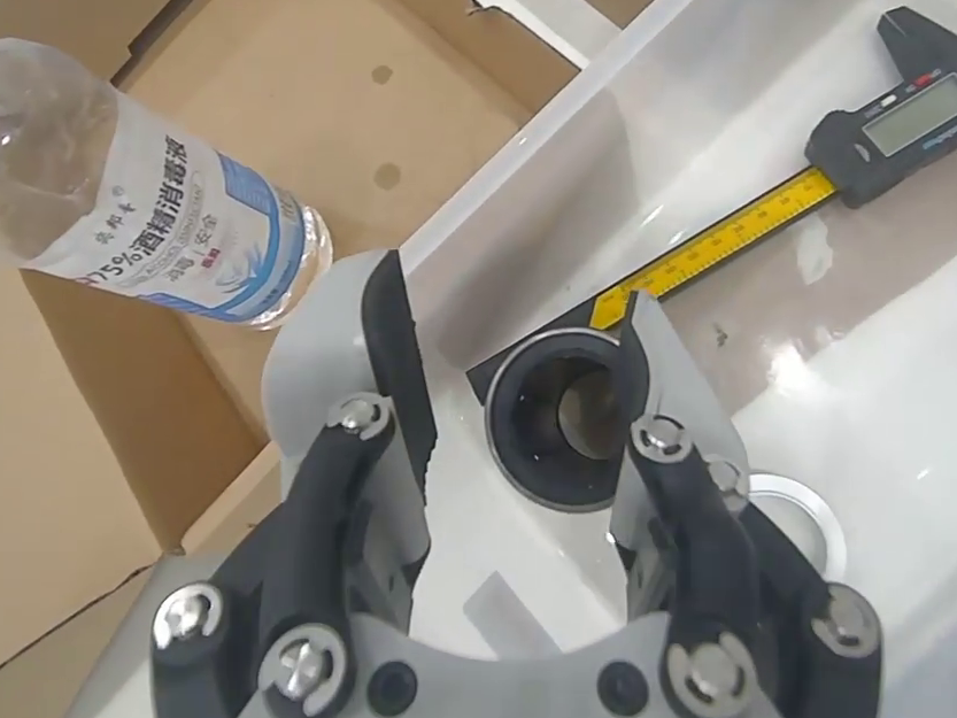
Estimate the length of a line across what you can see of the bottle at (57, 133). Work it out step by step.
Actual size ≈ 6.2 cm
Endpoints: (22, 268), (77, 61)
Size in pixels = √((77 - 22)² + (268 - 61)²) = 214 px
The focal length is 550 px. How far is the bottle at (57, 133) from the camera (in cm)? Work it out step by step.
Depth = focal length × actual size / size in pixels = 550 × 6.2 / 214 = 15.9 cm
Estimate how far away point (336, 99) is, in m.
0.286
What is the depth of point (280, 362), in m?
0.108
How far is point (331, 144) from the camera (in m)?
0.280
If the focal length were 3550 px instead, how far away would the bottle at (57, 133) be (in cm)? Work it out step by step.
Depth = focal length × actual size / size in pixels = 3550 × 6.2 / 214 = 102.9 cm
